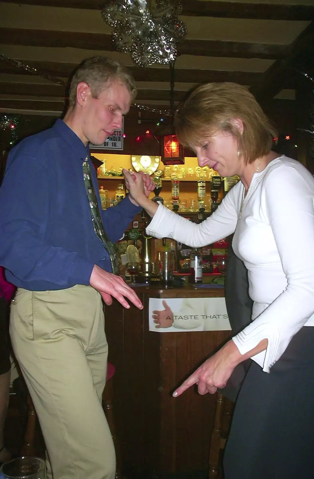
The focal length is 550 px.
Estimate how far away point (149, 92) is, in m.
4.653
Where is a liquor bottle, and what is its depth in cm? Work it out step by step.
Pixel: (215, 191)
Edges: (212, 212), (216, 176)
Size in the image = sqrt((216 - 212)^2 + (212 - 176)^2) = 36 px
True size ≈ 29.6 cm
Distance from the camera = focal length * true size / size in the image = 550 * 29.6 / 36 = 452.2 cm
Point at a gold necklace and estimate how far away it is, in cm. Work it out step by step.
Pixel: (245, 194)
Edges: (239, 219), (261, 159)
Size in the image = sqrt((261 - 239)^2 + (219 - 159)^2) = 64 px
True size ≈ 21.8 cm
Distance from the camera = focal length * true size / size in the image = 550 * 21.8 / 64 = 187.3 cm
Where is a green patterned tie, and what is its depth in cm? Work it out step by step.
Pixel: (98, 217)
Edges: (83, 161), (115, 273)
Size in the image = sqrt((115 - 83)^2 + (273 - 161)^2) = 116 px
True size ≈ 40.2 cm
Distance from the camera = focal length * true size / size in the image = 550 * 40.2 / 116 = 190.6 cm
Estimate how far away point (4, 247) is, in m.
1.634
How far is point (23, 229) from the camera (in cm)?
164.2
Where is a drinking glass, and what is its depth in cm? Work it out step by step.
Pixel: (166, 267)
Edges: (165, 251), (167, 287)
Size in the image = sqrt((167 - 165)^2 + (287 - 251)^2) = 36 px
True size ≈ 18.9 cm
Distance from the camera = focal length * true size / size in the image = 550 * 18.9 / 36 = 288.8 cm
